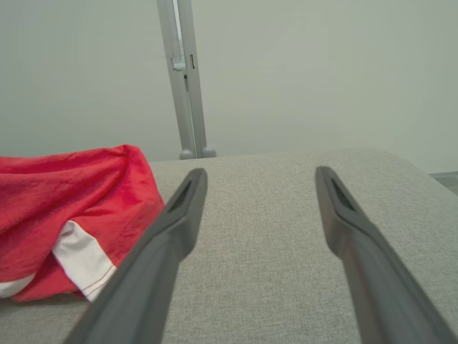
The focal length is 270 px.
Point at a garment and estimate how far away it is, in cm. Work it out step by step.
Position in the image: (33, 224)
Edge pixels: (26, 158), (32, 299)
Size in the image = √((32 − 26)² + (299 − 158)²) = 141 px
True size ≈ 12.6 cm
Depth = focal length × true size / size in the image = 270 × 12.6 / 141 = 24.1 cm
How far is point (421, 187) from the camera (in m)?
0.399
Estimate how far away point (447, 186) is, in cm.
102.4
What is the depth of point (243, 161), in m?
0.473
